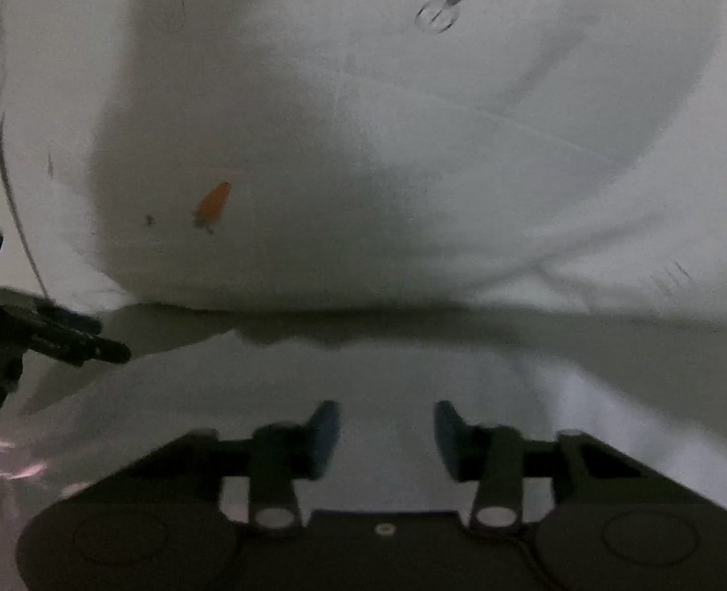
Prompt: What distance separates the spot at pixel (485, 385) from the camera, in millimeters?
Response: 259

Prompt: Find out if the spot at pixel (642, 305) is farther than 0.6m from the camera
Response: no

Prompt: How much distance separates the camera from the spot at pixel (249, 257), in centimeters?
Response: 36.2

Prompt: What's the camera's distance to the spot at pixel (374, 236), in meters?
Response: 0.306

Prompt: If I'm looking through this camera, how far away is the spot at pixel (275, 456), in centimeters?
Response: 7.8

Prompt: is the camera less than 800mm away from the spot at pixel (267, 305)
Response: yes

